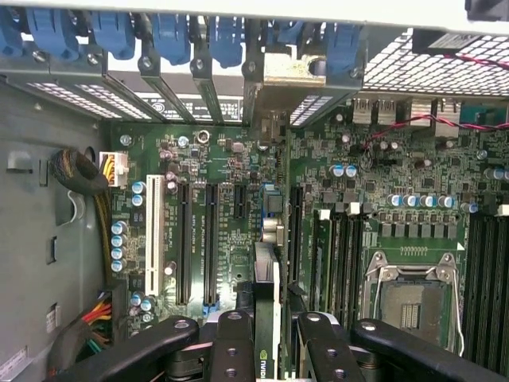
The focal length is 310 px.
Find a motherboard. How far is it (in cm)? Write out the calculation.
Position in the image: (368, 232)
Edges: (112, 214), (471, 234)
Span in pixels = √((471 − 112)² + (234 − 214)²) = 360 px
Physical span ≈ 27.7 cm
Distance from the camera = focal length × physical span / span in pixels = 310 × 27.7 / 360 = 23.9 cm
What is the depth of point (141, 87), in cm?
14.3
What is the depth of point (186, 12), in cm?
8.2
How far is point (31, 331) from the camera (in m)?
0.157
